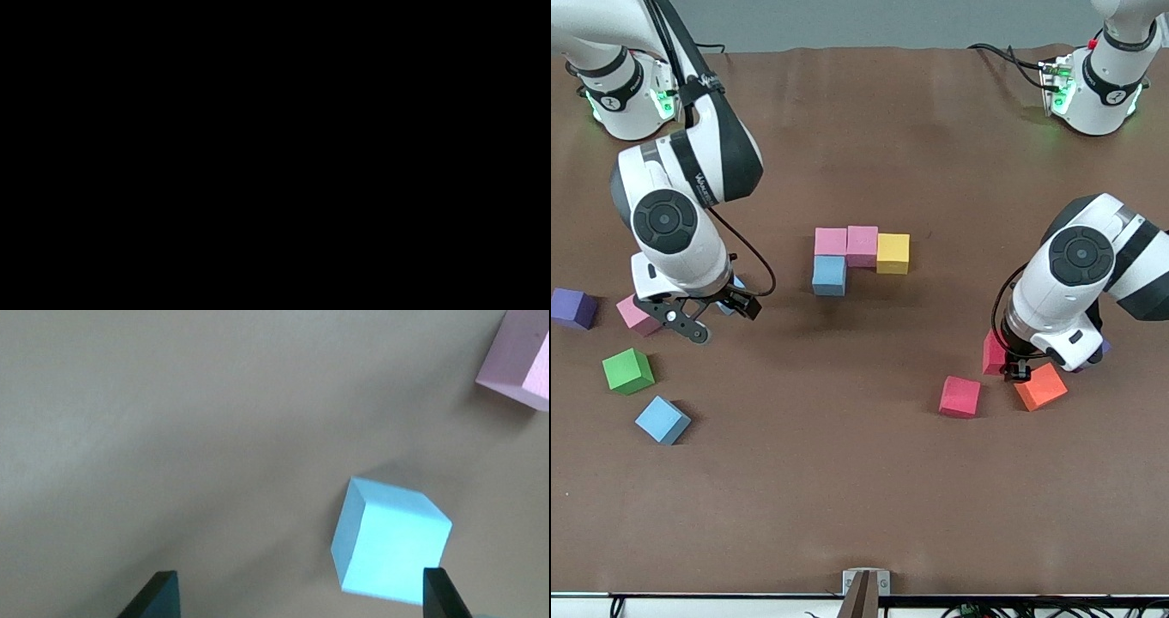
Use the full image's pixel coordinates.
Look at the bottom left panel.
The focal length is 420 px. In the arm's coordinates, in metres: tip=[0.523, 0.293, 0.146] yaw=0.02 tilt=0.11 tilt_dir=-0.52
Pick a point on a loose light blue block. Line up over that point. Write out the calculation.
Loose light blue block: at (389, 540)
Where the gripper would land: (294, 473)
Gap right in the picture ≈ 0.059 m
Gap up in the picture ≈ -0.031 m
Picture right, in the arm's axes = (cos(yaw), sin(yaw)) = (cos(0.02), sin(0.02)) = (1.000, 0.020)
Picture up, in the arm's axes = (-sin(yaw), cos(yaw)) = (-0.020, 1.000)
Move = gap right · picture right + gap up · picture up = 0.059 · (1.000, 0.020) + (-0.031) · (-0.020, 1.000) = (0.060, -0.030) m
New position = tip + move = (0.523, 0.293) + (0.060, -0.030) = (0.583, 0.263) m
Distance to move = √(0.060² + (-0.030)²) = 0.067 m
Lined up before the move (within 0.02 m)? 0.067 ≥ 0.02, so no
